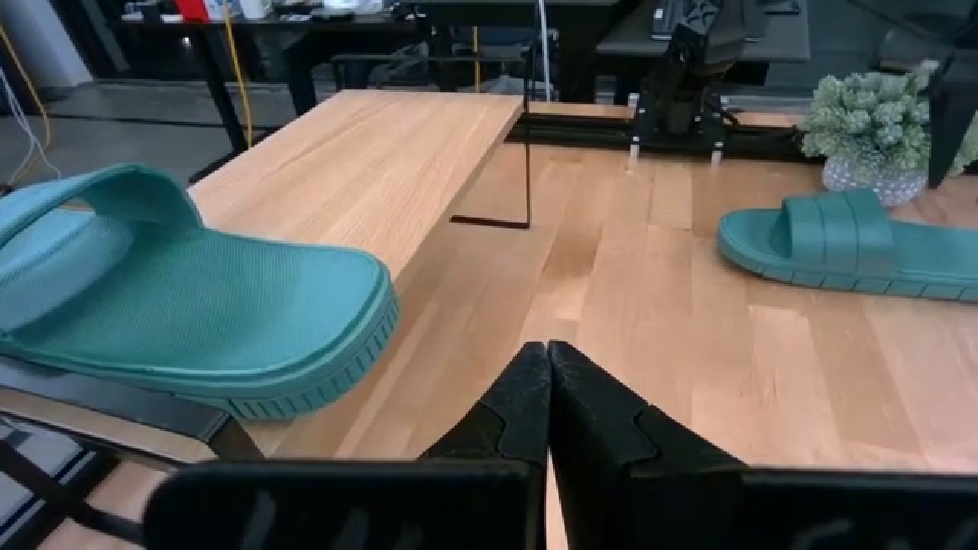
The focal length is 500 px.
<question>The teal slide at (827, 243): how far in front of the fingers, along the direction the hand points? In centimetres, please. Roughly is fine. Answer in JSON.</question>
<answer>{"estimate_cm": 32}</answer>
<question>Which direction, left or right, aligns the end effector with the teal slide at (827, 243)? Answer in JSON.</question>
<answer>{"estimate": "right"}</answer>
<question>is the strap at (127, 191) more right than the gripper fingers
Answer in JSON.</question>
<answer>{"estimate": false}</answer>
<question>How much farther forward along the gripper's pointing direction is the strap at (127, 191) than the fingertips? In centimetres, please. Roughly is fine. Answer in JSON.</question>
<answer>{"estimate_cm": 15}</answer>
